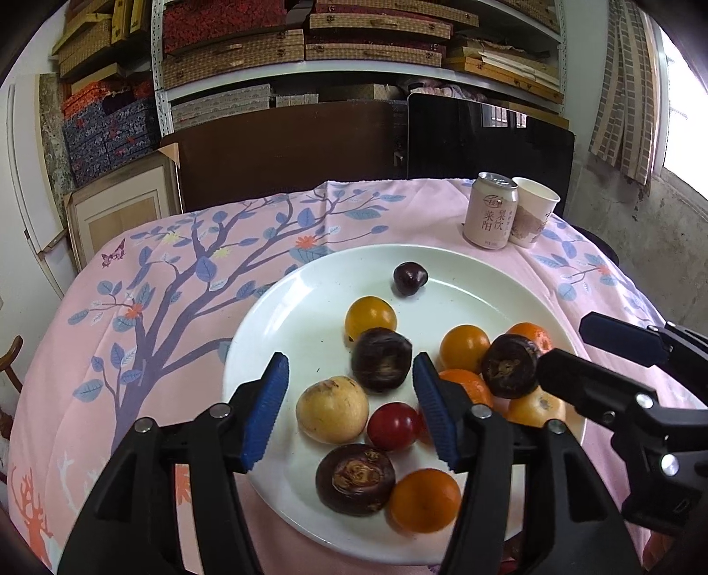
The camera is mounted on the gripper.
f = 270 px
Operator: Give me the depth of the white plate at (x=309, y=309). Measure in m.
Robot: Estimated at 0.224 meters.
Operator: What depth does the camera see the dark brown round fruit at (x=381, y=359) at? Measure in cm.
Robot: 15.9 centimeters.
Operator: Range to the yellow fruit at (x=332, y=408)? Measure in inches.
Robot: 5.2 inches or so.
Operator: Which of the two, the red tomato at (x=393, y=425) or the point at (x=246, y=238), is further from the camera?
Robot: The point at (x=246, y=238) is deeper.
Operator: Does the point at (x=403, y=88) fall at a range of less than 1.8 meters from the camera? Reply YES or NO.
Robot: YES
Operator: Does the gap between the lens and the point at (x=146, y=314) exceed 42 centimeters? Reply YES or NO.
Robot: NO
